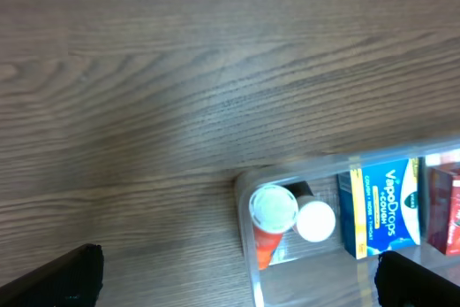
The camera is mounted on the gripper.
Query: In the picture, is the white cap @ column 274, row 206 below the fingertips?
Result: no
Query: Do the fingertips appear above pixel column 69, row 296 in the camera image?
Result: yes
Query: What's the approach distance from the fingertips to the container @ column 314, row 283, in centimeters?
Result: approx. 14.3 cm
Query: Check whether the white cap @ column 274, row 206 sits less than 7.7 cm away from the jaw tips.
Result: no
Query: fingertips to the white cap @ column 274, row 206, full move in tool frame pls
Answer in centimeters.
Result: 2.5 cm right; 4.4 cm down; 9.3 cm forward
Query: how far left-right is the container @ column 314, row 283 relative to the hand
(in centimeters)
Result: 8.1 cm right
